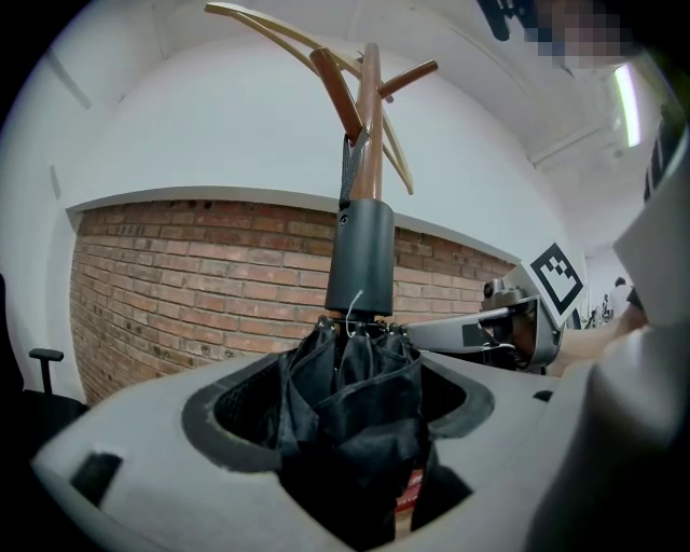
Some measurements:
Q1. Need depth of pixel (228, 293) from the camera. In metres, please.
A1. Approx. 0.472 metres

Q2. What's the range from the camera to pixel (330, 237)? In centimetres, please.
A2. Approx. 56.3 centimetres

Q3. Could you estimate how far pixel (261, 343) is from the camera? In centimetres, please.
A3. Approx. 48.4 centimetres

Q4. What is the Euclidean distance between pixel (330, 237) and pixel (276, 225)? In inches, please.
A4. Approx. 7.6 inches

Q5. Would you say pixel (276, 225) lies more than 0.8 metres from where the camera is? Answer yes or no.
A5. No

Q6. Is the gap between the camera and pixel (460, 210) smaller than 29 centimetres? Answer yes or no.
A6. No

